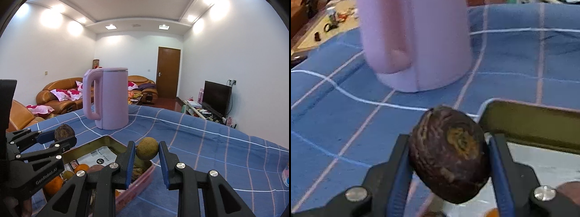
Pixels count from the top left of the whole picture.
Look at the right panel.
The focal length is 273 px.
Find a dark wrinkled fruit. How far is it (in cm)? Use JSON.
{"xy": [450, 159], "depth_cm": 9.9}
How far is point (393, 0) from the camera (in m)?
0.28
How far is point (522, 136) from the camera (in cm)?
24.0
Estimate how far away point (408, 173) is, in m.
0.10
